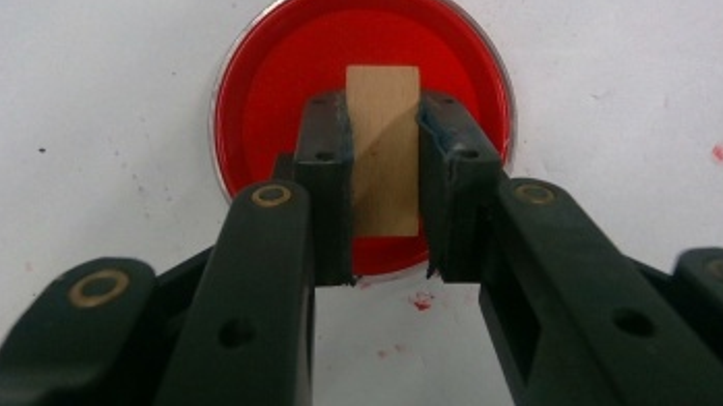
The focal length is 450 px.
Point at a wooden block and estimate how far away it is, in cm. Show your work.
Pixel: (382, 85)
Endpoints: (383, 67), (383, 235)
Size in pixels = 235 - 67 = 168 px
Physical size ≈ 3.9 cm
Distance = focal length × physical size / size in pixels = 450 × 3.9 / 168 = 10.4 cm
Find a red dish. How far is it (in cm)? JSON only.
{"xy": [369, 19], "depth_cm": 11.7}
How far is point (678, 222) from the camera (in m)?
0.124
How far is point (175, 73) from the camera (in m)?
0.134
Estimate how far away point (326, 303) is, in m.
0.131
